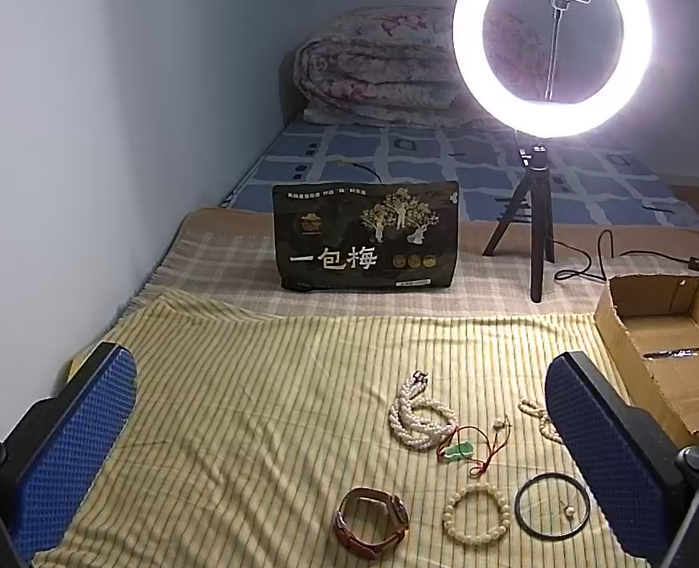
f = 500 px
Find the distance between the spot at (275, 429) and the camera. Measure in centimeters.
around 46.4 centimeters

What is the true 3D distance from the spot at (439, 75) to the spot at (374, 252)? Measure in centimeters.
around 83.1 centimeters

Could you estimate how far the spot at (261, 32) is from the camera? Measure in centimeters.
around 104.6 centimeters

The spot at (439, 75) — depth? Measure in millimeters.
around 1250 millimeters

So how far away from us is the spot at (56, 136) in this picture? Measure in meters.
around 0.443 meters

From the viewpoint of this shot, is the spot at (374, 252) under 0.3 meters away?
nope

